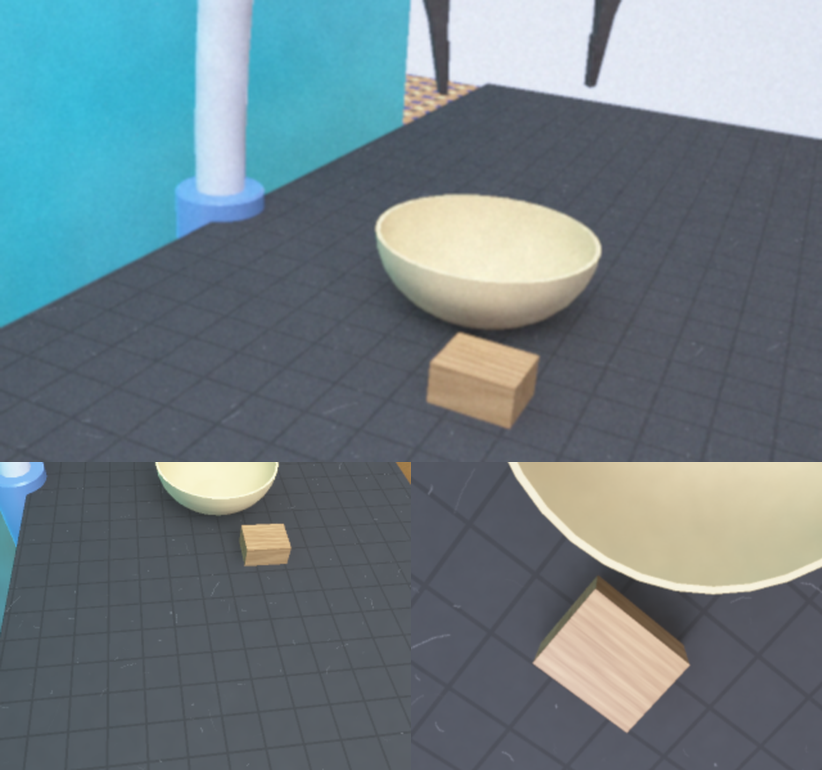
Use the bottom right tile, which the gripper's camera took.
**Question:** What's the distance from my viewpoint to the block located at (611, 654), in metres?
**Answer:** approximately 0.291 m

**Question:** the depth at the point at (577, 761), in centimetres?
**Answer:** approximately 34.3 cm

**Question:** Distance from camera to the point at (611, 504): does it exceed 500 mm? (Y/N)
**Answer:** N

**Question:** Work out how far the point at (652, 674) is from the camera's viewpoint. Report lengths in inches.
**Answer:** approximately 11.6 in

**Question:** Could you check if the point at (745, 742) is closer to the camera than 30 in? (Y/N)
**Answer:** Y

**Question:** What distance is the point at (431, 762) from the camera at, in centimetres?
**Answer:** approximately 34.4 cm

